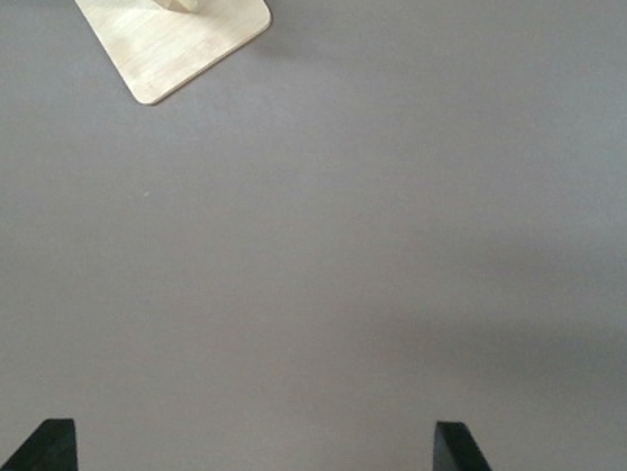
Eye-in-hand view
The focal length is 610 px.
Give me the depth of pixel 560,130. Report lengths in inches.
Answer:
Depth: 23.2 in.
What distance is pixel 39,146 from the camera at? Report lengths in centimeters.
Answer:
Approximately 62.9 cm.
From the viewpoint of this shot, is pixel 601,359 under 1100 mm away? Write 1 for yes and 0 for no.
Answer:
1
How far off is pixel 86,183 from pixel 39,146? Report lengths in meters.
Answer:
Straight line: 0.064 m.
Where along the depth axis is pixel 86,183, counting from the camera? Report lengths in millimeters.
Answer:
About 630 mm.
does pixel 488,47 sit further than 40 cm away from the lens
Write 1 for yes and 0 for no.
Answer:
1
